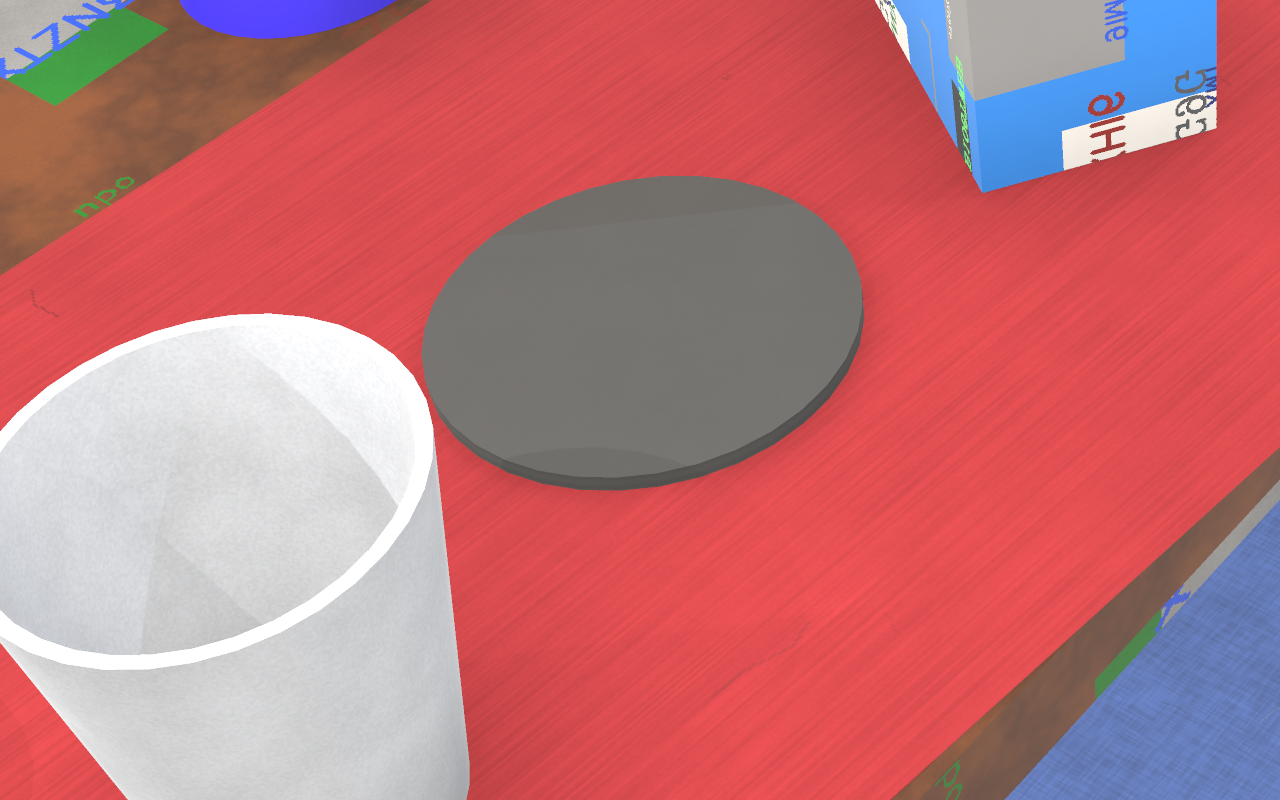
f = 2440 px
The coaster @ (643, 333) lies at roughly fifty-four centimetres from the camera.
The z-distance from the camera to the spot at (471, 705) is forty-eight centimetres.
The camera is separated from the spot at (904, 206) by fifty-six centimetres.
Between the spot at (977, 584) and the spot at (939, 73), the one that comes first in depth is the spot at (977, 584).
